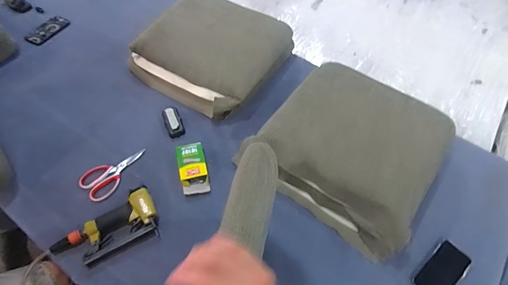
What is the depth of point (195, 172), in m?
0.889
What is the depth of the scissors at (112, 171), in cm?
89.8
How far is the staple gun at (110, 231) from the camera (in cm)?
80.0
